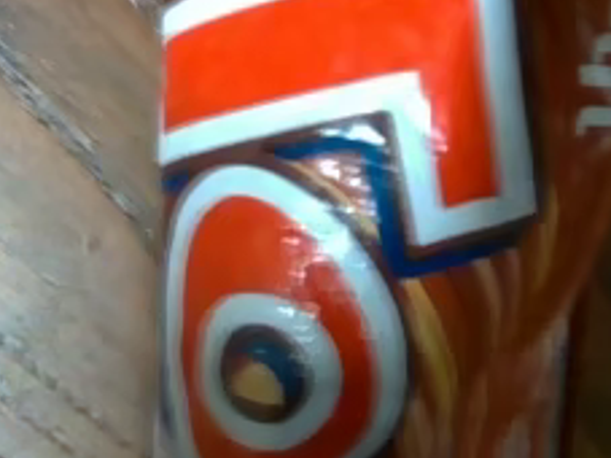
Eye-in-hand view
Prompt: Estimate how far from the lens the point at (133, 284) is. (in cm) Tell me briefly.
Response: From the lens, the point at (133, 284) is about 9.1cm away.

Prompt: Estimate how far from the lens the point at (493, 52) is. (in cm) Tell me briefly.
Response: From the lens, the point at (493, 52) is about 7.0cm away.

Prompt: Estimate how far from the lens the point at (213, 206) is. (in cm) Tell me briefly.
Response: From the lens, the point at (213, 206) is about 7.3cm away.

